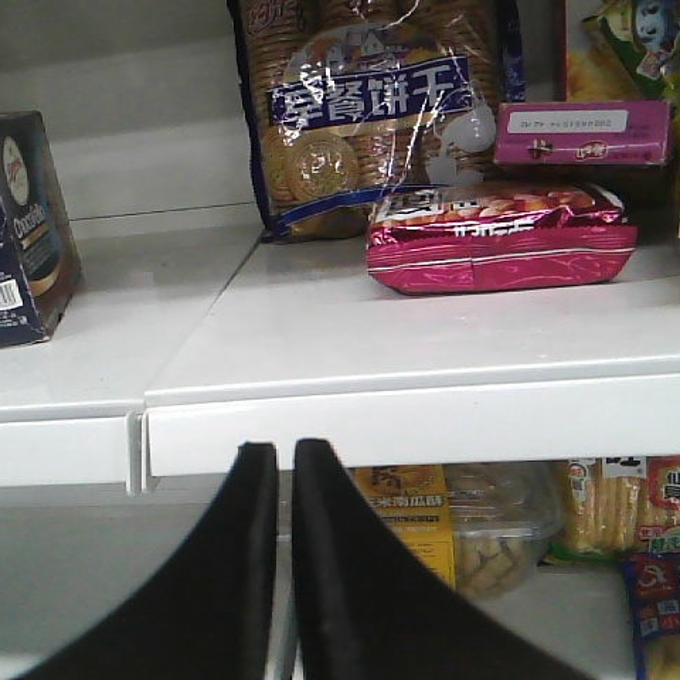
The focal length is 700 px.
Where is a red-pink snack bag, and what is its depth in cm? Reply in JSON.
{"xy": [489, 234], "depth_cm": 33.7}
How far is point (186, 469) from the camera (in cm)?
28.6
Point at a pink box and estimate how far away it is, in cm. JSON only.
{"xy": [540, 133], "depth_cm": 38.9}
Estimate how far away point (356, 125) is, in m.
0.489
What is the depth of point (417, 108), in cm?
48.1
